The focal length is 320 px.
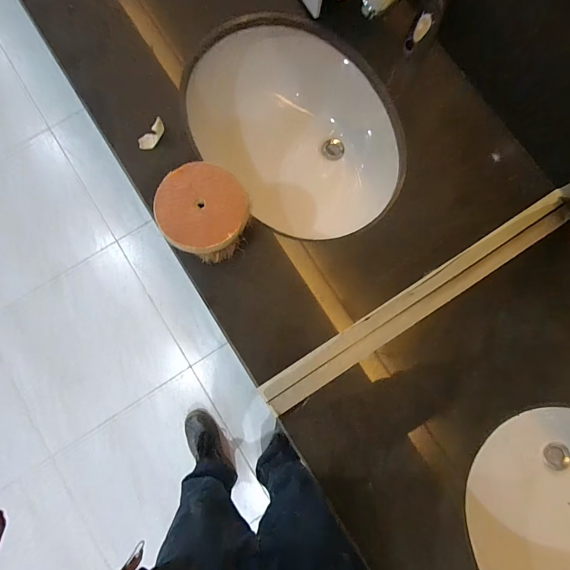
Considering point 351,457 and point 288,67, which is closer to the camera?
point 351,457

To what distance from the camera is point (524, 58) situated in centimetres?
49.6

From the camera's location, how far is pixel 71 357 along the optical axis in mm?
1412

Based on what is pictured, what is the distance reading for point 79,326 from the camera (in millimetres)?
1427

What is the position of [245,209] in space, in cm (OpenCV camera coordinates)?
(-5.9, -11.1, 47.7)

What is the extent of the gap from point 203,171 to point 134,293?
1071mm

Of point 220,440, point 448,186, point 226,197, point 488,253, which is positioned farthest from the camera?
point 220,440

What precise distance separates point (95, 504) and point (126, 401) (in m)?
0.353

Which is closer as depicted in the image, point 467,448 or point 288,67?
point 467,448

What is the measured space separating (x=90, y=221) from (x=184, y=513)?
4.029 feet

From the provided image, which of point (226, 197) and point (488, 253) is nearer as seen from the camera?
point (226, 197)

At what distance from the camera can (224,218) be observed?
0.471 m

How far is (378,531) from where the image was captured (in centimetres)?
45.2

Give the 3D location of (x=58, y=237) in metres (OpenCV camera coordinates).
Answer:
(-0.984, -0.208, 1.407)

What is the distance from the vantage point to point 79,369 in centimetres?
141.1

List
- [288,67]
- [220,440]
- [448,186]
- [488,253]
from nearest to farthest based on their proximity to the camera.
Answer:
1. [488,253]
2. [448,186]
3. [288,67]
4. [220,440]

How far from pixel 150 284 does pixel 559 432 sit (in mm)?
1371

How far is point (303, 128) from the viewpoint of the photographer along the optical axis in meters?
0.732

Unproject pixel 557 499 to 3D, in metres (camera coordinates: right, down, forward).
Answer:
(0.554, 0.438, 0.660)

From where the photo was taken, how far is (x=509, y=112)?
1.796 feet

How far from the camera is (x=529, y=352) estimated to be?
0.524m

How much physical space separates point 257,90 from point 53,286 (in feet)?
4.136

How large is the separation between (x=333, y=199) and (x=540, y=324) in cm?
43.2
